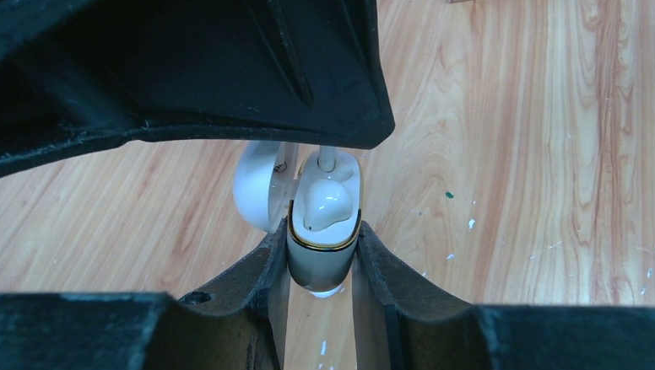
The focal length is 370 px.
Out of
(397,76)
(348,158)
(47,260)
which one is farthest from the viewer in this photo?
(47,260)

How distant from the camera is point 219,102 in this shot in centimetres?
8.1

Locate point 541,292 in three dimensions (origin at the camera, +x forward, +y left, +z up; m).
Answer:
(0.210, -0.124, -0.062)

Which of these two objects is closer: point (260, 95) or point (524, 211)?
point (260, 95)

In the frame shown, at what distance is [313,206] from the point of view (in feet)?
0.343

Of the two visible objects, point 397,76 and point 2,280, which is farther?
point 2,280

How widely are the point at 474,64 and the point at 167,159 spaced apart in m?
0.302

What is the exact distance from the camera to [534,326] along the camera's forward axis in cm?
3.3

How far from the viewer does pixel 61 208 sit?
38.7 centimetres

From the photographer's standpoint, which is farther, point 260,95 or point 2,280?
point 2,280

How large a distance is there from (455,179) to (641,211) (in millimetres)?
107

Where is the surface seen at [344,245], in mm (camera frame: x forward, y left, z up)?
(106, -5, -18)

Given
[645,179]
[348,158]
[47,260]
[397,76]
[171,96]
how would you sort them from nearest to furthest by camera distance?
[171,96]
[348,158]
[645,179]
[397,76]
[47,260]

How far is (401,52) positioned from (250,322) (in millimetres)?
320

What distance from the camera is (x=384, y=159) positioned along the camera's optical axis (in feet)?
0.940

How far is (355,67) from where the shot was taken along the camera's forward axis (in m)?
0.098

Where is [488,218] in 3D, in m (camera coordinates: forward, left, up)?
(0.240, -0.106, -0.022)

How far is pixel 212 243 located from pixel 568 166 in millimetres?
269

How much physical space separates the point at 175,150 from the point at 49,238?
15.9cm

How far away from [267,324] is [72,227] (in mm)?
380

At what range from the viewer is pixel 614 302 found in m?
0.197

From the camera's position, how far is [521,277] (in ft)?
0.711

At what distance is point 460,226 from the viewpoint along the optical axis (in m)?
0.243
